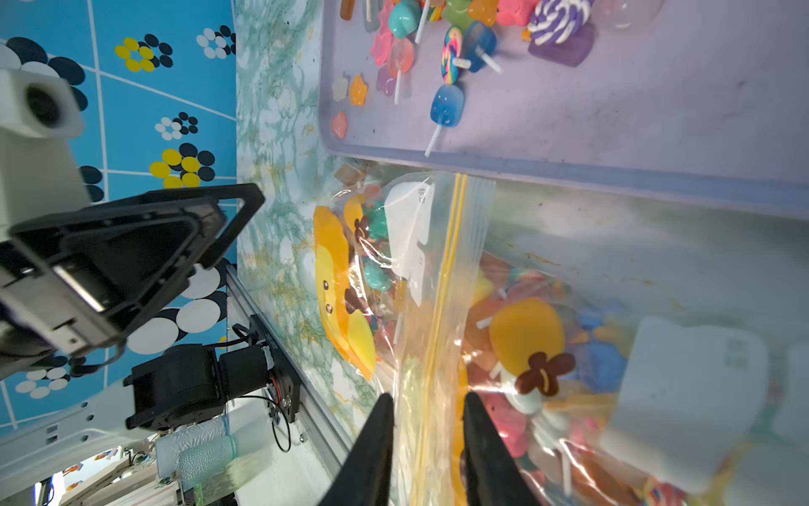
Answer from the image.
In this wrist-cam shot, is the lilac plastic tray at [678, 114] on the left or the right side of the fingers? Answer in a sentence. That's right.
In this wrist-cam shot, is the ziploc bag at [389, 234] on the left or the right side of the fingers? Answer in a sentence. That's left.
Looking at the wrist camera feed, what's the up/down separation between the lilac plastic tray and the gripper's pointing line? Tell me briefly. 82 millimeters up relative to the gripper axis.
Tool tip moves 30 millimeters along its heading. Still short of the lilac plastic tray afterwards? Yes.
